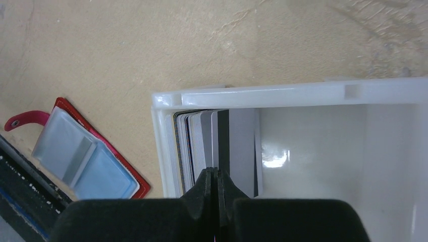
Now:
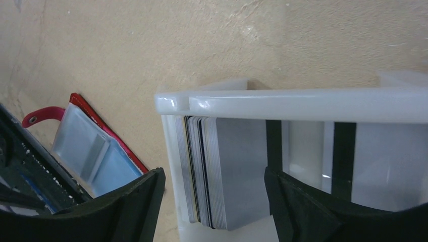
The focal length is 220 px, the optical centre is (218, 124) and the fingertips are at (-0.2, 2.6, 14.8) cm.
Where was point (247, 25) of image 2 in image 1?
[227, 41]
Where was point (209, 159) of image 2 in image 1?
[194, 151]
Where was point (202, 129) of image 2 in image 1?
[188, 125]
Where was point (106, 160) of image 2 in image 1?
[92, 162]
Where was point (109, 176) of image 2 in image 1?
[94, 177]
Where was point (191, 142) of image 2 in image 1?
[179, 137]
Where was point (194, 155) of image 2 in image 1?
[182, 148]
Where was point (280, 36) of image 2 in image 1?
[253, 51]
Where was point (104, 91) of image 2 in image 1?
[92, 95]
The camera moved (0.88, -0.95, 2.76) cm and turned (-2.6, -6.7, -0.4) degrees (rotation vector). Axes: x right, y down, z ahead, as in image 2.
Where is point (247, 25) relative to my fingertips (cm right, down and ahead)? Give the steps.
Match in image 1: (227, 41)
Lens distortion: small
Without the rotation = (227, 41) rotated by (2.6, 6.7, 0.4) degrees = (254, 28)
Parallax in x = 254 - 247 = 7 px, too small to triangulate
Depth by eye: about 15.4 cm
Right of the camera = (x - centre x) * depth / focal length = (247 - 218) * 15.4 / 220 = 2.0 cm
Down from the camera = (y - centre y) * depth / focal length = (25 - 124) * 15.4 / 220 = -6.9 cm
From the fingertips = (right, down, depth) - fingertips = (2.0, -6.9, 15.4) - (-0.2, 2.6, 14.8) = (2.2, -9.5, 0.6) cm
Would the fingertips close on that exact spot? no
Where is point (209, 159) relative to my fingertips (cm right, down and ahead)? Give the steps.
Match in image 1: (194, 151)
Lens distortion: small
Without the rotation = (194, 151) rotated by (2.6, 6.7, 0.4) degrees = (220, 141)
Parallax in y = 141 - 159 = -18 px
Pixels from centre = 141 - 124 = 17 px
Depth = (focal length * move down - pixels from centre * move ahead) / parallax = (220 * (-0.95) - 17 * 2.76) / (-18) = (-209 - 46.92) / (-18) = -255.92 / (-18) = 14.2 cm
Right of the camera = (x - centre x) * depth / focal length = (209 - 218) * 14.2 / 220 = -0.6 cm
Down from the camera = (y - centre y) * depth / focal length = (159 - 124) * 14.2 / 220 = 2.3 cm
From the fingertips = (right, down, depth) - fingertips = (-0.6, 2.3, 14.2) - (-0.2, 2.6, 14.8) = (-0.4, -0.3, -0.6) cm
Would the fingertips close on that exact spot? yes
